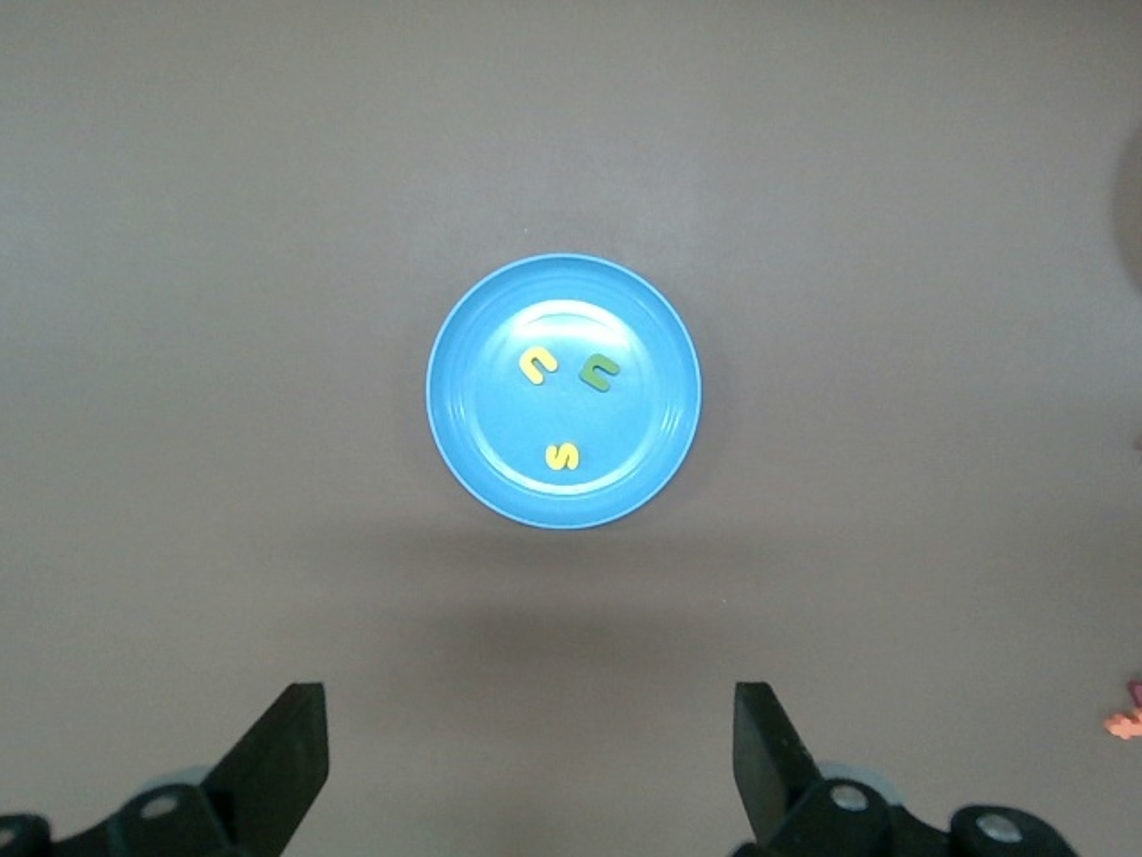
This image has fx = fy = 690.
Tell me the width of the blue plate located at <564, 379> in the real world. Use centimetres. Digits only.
19.6
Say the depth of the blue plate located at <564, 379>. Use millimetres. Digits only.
513
